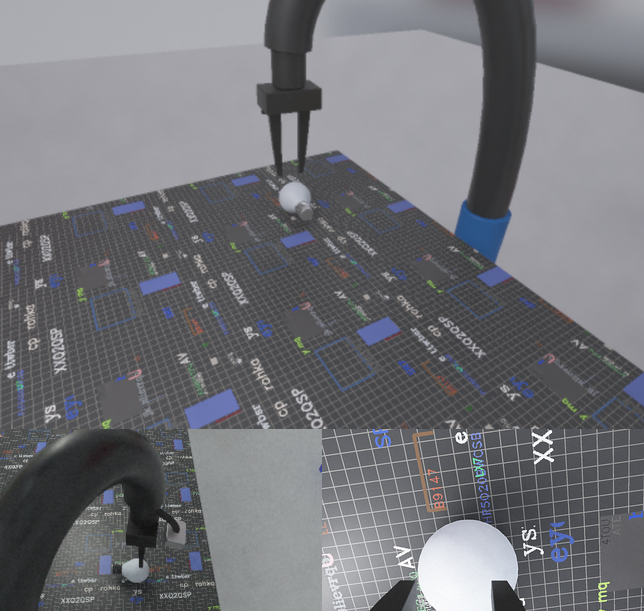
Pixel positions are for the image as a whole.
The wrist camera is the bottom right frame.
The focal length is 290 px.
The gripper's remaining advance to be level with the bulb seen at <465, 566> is 2 centimetres.
